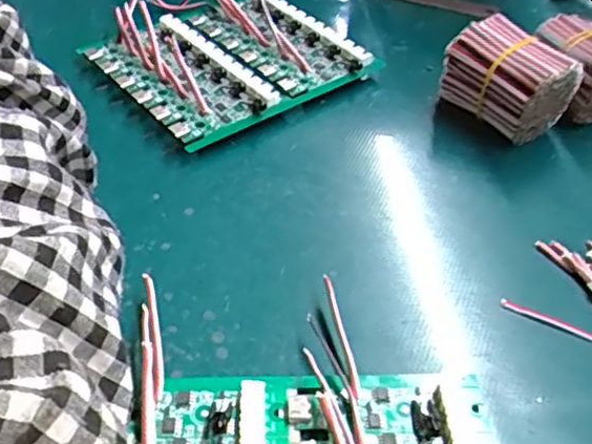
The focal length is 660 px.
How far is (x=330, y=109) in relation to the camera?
1.080 ft

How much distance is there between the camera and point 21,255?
0.16 meters

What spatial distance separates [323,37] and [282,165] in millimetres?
95

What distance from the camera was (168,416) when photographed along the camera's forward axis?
0.20 m

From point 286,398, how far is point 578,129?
0.20 metres

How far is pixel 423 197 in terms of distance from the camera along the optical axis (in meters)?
0.29

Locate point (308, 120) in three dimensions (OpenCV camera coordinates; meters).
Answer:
(0.006, -0.051, 0.325)

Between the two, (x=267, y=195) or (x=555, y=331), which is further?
(x=267, y=195)

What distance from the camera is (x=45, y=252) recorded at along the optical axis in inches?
6.66

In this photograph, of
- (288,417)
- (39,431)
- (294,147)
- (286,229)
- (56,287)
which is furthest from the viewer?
(294,147)

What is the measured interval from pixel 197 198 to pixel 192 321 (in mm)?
64

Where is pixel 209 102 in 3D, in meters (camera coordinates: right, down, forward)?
(-0.041, -0.057, 0.313)

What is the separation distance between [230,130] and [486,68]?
120 mm

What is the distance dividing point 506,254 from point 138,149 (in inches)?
6.85

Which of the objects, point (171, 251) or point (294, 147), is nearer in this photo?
point (171, 251)

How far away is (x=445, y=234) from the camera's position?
272mm

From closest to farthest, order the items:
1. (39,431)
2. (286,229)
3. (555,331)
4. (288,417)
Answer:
(39,431)
(288,417)
(555,331)
(286,229)

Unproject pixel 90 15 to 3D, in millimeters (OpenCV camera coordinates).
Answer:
(-168, -169, 536)

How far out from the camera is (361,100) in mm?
337

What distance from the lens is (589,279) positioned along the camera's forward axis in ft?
0.81

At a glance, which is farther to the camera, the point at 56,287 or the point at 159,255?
the point at 159,255

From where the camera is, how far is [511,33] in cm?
29.6

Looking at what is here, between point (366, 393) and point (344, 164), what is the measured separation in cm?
11.7
